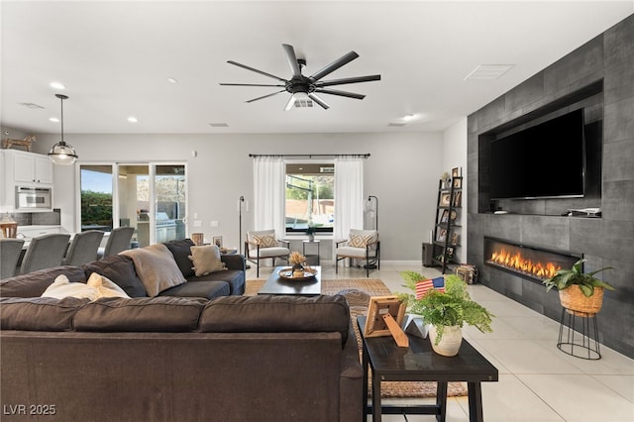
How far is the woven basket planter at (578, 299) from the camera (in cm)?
256.6
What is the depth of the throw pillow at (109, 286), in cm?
197.9
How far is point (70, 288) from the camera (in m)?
1.771
